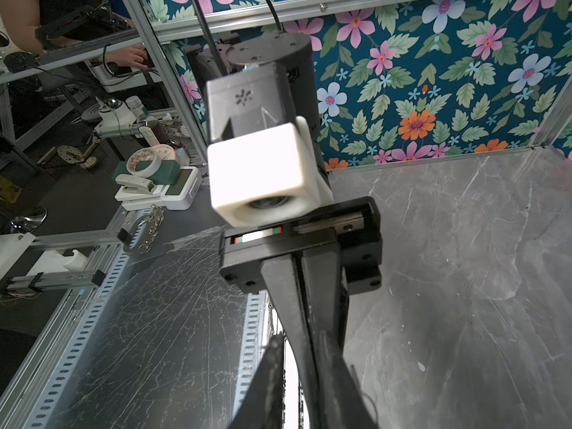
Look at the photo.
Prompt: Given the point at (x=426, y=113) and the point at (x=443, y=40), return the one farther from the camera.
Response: the point at (x=426, y=113)

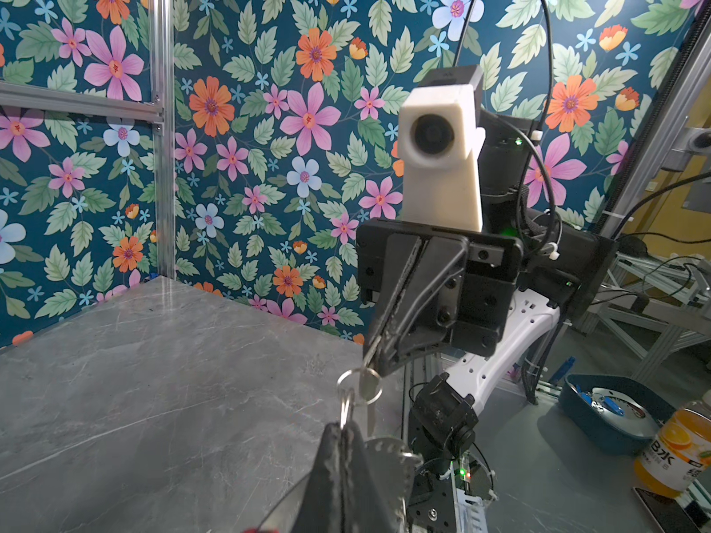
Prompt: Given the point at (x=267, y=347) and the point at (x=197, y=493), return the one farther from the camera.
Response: the point at (x=267, y=347)

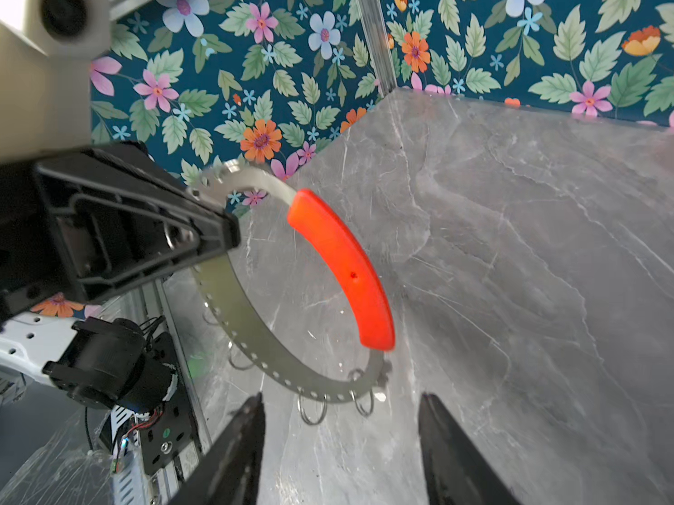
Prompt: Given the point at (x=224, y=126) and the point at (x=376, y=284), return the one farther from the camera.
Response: the point at (x=224, y=126)

